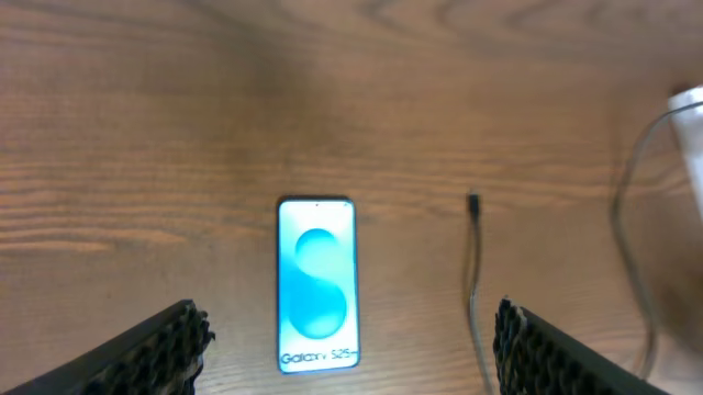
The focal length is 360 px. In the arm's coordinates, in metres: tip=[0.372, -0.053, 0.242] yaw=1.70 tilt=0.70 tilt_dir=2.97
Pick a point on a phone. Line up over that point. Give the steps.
Phone: at (319, 284)
Going straight down, the gripper lands at: (286, 288)
Gap right in the picture ≈ 0.030 m
Gap up in the picture ≈ 0.002 m
Picture right, in the arm's axes = (cos(yaw), sin(yaw)) = (cos(1.70), sin(1.70)) = (-0.129, 0.992)
Picture up, in the arm's axes = (-sin(yaw), cos(yaw)) = (-0.992, -0.129)
Move = gap right · picture right + gap up · picture up = 0.030 · (-0.129, 0.992) + 0.002 · (-0.992, -0.129) = (-0.006, 0.030) m
Target = tip + move = (0.372, -0.053) + (-0.006, 0.030) = (0.366, -0.023) m
Length of the move = √((-0.006)² + 0.030²) = 0.031 m
Lined up before the move (within 0.02 m)? 0.031 ≥ 0.02, so no
